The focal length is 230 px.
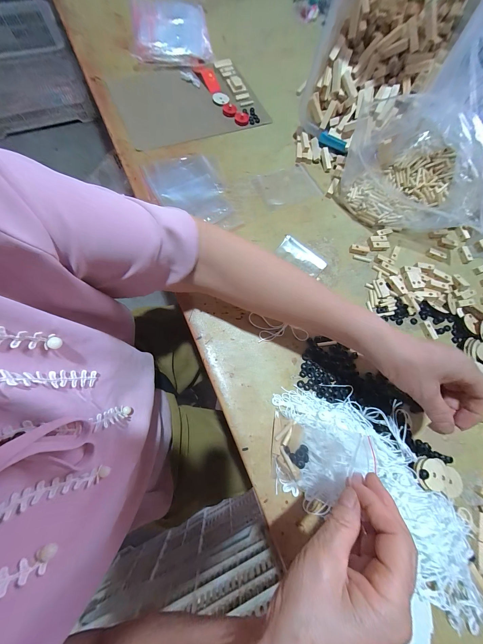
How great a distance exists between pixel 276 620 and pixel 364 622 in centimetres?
5.4

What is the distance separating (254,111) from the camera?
0.51 m

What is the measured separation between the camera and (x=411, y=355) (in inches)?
8.87

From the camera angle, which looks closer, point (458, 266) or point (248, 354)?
point (248, 354)

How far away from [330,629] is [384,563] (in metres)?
0.05

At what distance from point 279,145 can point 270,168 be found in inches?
2.98

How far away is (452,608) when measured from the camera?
247mm

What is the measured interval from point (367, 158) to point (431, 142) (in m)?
0.14

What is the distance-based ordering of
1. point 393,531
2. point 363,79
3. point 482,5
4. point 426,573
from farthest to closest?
1. point 363,79
2. point 482,5
3. point 426,573
4. point 393,531

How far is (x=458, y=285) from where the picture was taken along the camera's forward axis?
38.3 centimetres

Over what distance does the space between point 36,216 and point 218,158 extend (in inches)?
15.46

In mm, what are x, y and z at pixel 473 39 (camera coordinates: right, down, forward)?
(327, -397, 327)

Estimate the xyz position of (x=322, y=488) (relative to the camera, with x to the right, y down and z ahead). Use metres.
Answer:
(0.093, 0.191, 0.267)

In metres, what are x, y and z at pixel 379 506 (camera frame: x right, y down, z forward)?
(0.108, 0.144, 0.182)

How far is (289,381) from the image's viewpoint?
0.32 meters

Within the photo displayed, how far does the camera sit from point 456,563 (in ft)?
0.81

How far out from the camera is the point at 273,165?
449mm

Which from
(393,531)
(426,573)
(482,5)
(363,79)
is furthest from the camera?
(363,79)

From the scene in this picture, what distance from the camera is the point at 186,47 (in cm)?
53.4

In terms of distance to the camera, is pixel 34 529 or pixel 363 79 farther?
pixel 363 79

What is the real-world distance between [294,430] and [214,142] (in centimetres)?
52.8

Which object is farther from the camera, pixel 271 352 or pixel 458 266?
pixel 458 266

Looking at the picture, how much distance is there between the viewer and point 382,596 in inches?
5.64
